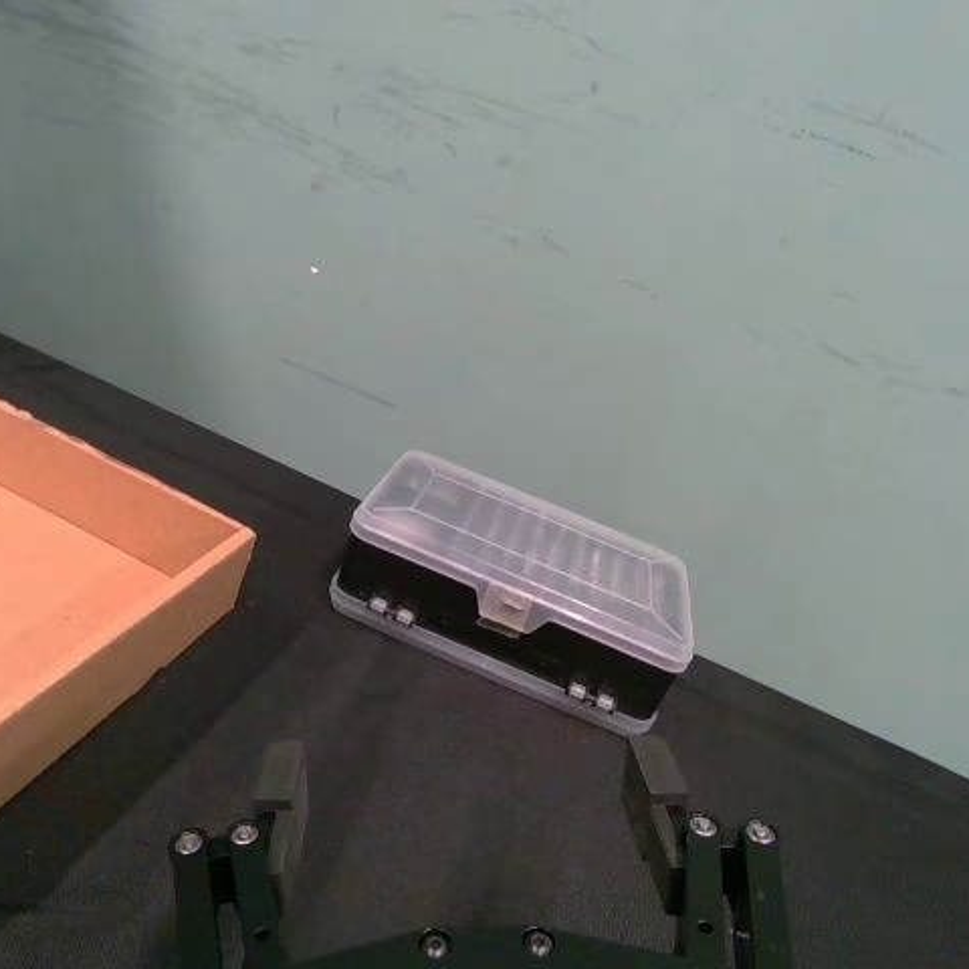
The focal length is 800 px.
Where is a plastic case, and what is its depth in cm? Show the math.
Location: (525, 594)
Edge pixels: (351, 521), (688, 662)
Span in the image = √((688 - 351)² + (662 - 521)²) = 365 px
Actual span ≈ 15.2 cm
Depth = focal length · actual span / span in the image = 800 · 15.2 / 365 = 33.3 cm
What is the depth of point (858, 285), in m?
0.568
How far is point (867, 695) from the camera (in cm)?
67.2
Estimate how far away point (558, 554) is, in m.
0.372
